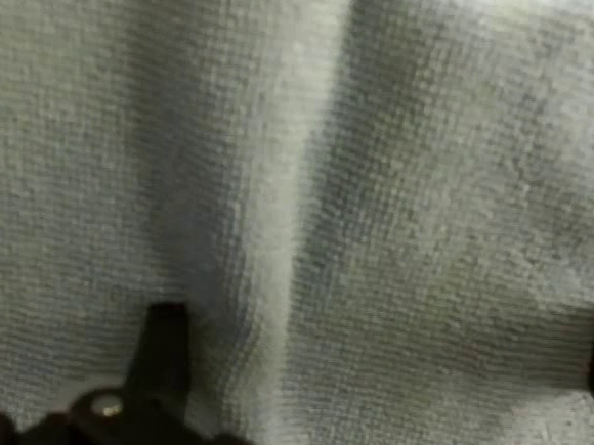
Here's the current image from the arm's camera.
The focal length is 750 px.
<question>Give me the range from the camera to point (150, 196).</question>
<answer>142 mm</answer>
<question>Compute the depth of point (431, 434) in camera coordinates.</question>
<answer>155 mm</answer>
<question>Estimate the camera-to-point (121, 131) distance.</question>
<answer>139 mm</answer>
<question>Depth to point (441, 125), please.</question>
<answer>135 mm</answer>
